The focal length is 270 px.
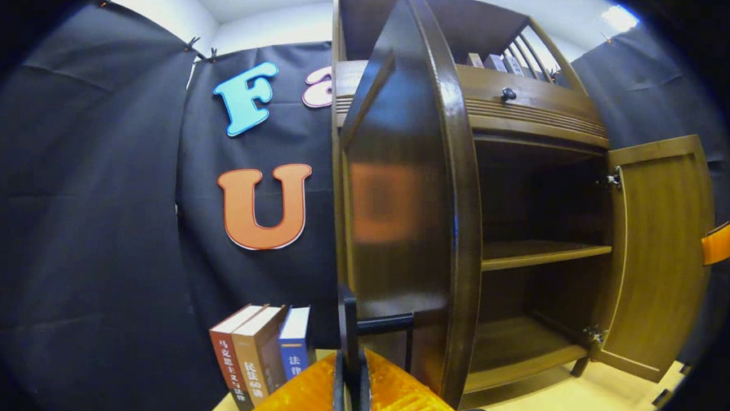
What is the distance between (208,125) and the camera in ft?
2.533

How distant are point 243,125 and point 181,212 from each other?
391 millimetres

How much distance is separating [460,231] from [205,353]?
913 millimetres

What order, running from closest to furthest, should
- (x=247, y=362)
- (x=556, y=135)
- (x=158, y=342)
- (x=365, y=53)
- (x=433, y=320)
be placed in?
1. (x=433, y=320)
2. (x=247, y=362)
3. (x=556, y=135)
4. (x=158, y=342)
5. (x=365, y=53)

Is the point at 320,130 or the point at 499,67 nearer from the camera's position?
the point at 499,67

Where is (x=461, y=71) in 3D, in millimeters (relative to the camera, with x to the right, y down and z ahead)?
(155, -251, 352)

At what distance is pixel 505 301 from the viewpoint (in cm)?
63.2

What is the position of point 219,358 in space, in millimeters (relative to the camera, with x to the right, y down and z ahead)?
(-221, 254, 283)

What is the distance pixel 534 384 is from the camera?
0.345 m

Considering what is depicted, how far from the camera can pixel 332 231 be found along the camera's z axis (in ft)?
2.502

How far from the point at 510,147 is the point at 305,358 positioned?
0.486 m

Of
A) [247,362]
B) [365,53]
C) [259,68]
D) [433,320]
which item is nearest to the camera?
[433,320]

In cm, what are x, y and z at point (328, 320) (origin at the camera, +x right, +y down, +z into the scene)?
(-11.2, 40.1, 72.8)

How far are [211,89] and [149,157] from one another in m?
0.421

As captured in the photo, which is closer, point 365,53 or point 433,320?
point 433,320

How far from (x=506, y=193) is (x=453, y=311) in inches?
27.27

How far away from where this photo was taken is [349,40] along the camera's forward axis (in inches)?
25.57

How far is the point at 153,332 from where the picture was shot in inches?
18.04

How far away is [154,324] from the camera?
470mm

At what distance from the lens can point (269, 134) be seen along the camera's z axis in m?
0.790

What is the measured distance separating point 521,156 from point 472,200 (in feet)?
1.475

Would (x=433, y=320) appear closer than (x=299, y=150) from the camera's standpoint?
Yes

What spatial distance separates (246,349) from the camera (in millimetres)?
287
